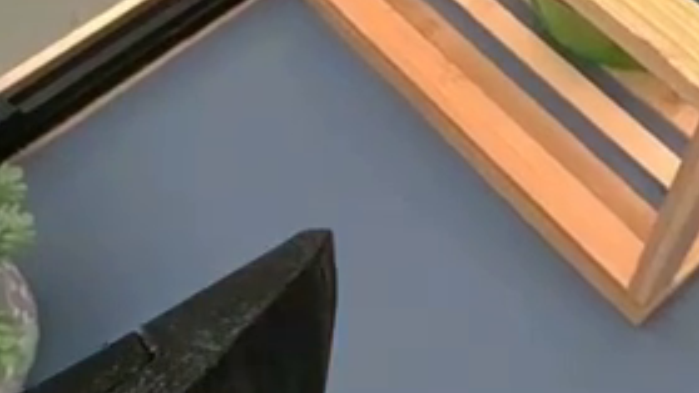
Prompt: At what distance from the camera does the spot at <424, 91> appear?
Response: 370 mm.

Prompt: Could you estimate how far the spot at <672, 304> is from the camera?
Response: 336 mm.

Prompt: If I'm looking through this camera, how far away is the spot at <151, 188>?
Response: 387 mm.

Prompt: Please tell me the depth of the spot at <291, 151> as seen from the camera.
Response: 390 mm.

